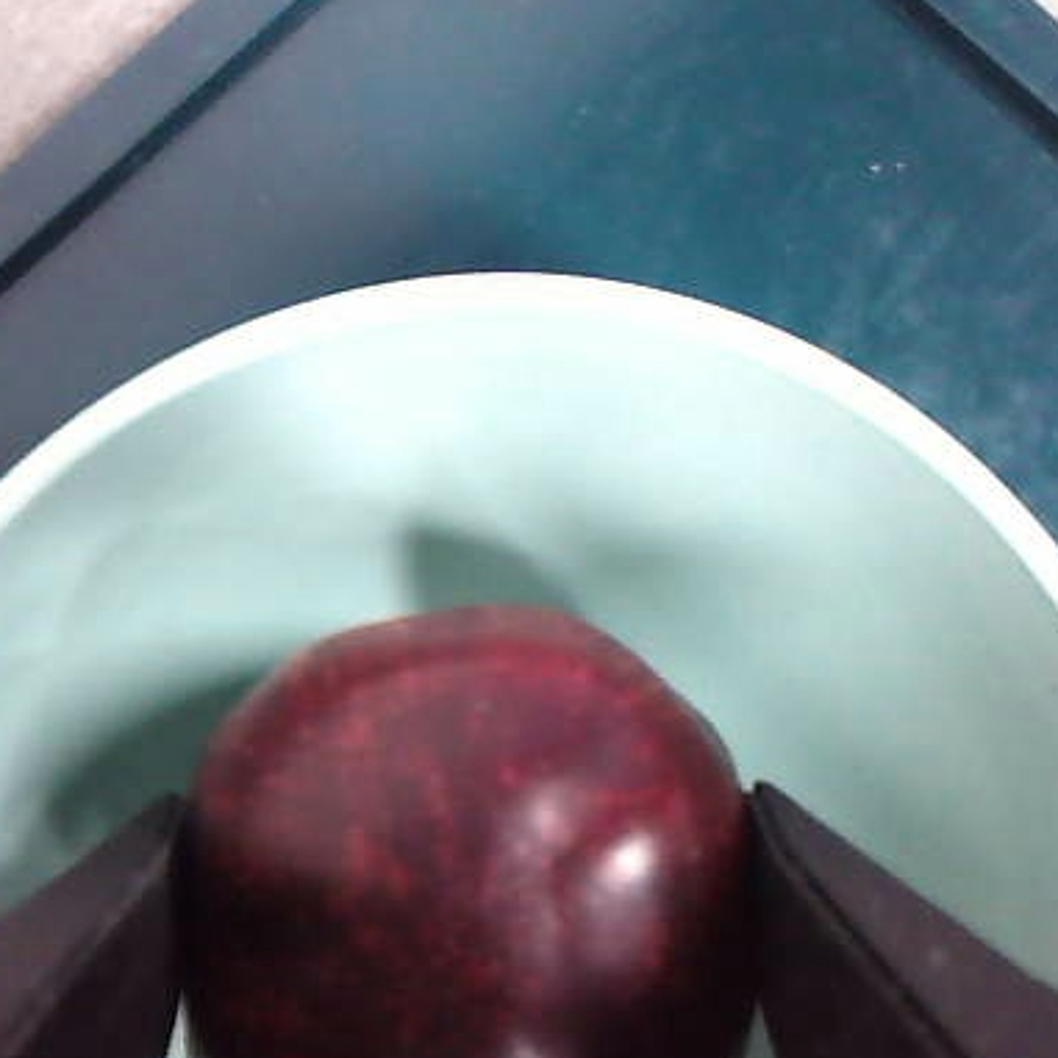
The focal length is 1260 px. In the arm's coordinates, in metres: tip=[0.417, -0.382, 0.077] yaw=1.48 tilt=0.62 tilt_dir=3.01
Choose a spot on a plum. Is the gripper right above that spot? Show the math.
Plum: pixel (470, 898)
Going straight down, the gripper lands at: (484, 826)
Offset right in the image ≈ -0.002 m
Offset up in the image ≈ -0.006 m
Image right, in the arm's axes = (cos(yaw), sin(yaw)) = (cos(1.48), sin(1.48)) = (0.091, 0.996)
Image up, in the arm's axes = (-sin(yaw), cos(yaw)) = (-0.996, 0.091)
Move = offset right * image right + offset up * image up = -0.002 * (0.091, 0.996) + (-0.006) * (-0.996, 0.091) = (0.006, -0.003) m
Target = tip + move = (0.417, -0.382) + (0.006, -0.003) = (0.423, -0.385) m
Distance to move = sqrt(0.006^2 + (-0.003)^2) = 0.007 m
Lined up (within 0.02 m)? 0.007 < 0.02, so yes
